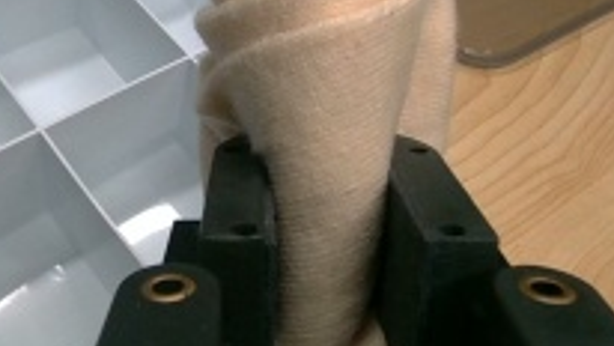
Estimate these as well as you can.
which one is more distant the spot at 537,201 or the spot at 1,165 The spot at 537,201.
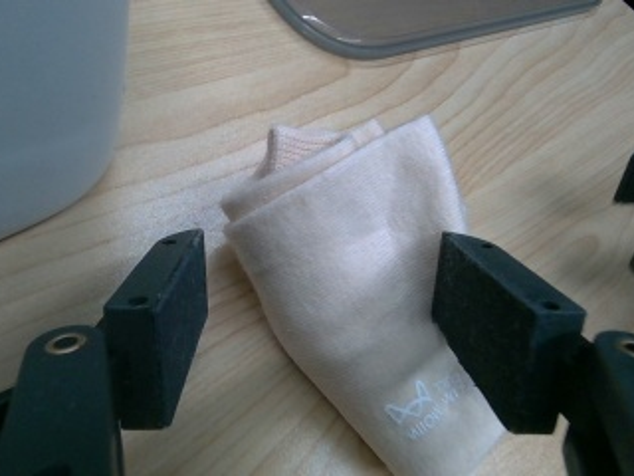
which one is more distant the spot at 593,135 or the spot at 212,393 The spot at 593,135.
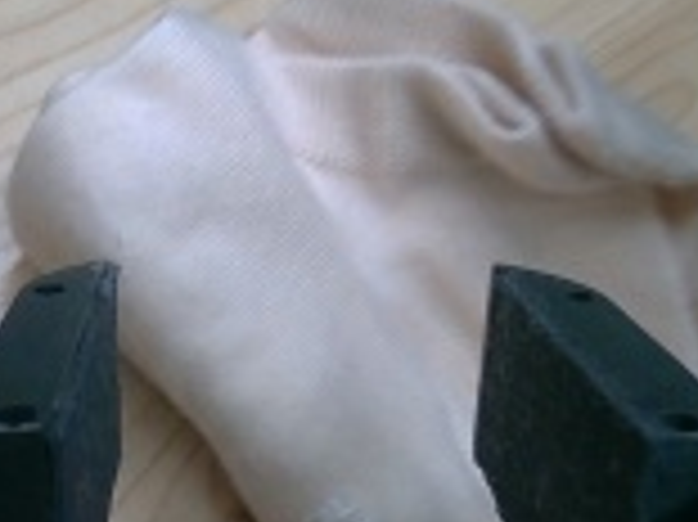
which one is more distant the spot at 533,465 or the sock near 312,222 The sock near 312,222.
